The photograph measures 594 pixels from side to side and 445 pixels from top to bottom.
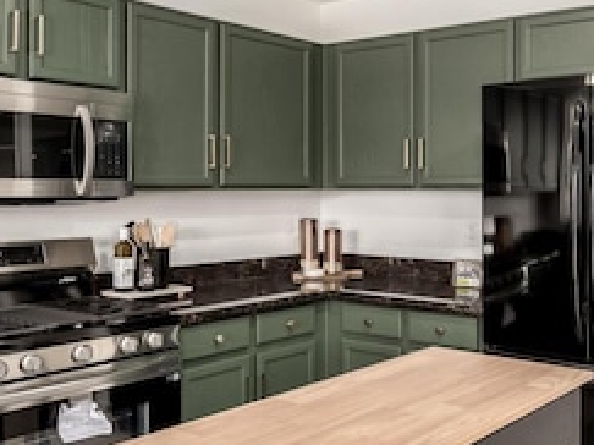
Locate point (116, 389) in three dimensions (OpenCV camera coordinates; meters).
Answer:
(-0.64, 0.61, 2.94)

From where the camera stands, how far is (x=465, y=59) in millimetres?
3633

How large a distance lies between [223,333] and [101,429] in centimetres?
63

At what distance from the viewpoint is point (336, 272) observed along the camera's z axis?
4.36 metres

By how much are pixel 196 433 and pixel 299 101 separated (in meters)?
2.70

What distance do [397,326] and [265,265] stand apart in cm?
108

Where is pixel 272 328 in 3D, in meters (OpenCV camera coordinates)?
(-0.09, 0.49, 3.54)

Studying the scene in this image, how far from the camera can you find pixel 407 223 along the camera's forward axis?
4.28 metres

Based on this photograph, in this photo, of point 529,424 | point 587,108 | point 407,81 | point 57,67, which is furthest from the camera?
point 407,81

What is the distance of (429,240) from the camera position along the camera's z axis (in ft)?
13.7

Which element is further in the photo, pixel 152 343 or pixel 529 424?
pixel 152 343

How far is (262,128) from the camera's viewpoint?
395 cm

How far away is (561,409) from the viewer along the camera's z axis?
1.95 metres

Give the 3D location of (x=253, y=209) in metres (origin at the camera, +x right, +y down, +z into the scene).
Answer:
(-0.22, -0.08, 4.33)

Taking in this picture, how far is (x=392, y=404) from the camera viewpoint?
179 cm

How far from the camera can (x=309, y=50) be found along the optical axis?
4.16 meters

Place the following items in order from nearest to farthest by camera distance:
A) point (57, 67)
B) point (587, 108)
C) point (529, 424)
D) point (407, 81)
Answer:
point (529, 424) < point (587, 108) < point (57, 67) < point (407, 81)

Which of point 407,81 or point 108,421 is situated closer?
point 108,421

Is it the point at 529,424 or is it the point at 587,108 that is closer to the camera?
the point at 529,424

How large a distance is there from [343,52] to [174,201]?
4.03 ft

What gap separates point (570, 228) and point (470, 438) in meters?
1.47

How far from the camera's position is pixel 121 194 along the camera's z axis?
3.34 metres

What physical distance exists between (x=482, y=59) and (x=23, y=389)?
241 cm
